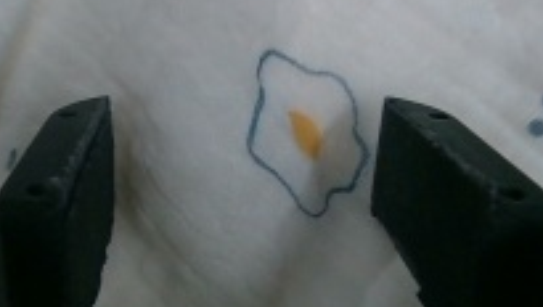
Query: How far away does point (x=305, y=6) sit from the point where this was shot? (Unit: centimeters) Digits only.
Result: 11.7
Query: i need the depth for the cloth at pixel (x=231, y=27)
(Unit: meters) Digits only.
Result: 0.114
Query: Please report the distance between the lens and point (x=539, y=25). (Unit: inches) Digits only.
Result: 4.5
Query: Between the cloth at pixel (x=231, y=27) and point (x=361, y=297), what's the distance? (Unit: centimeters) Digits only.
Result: 5.7
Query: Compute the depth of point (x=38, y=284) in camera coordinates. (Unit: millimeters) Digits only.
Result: 66
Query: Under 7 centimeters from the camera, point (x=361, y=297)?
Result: No
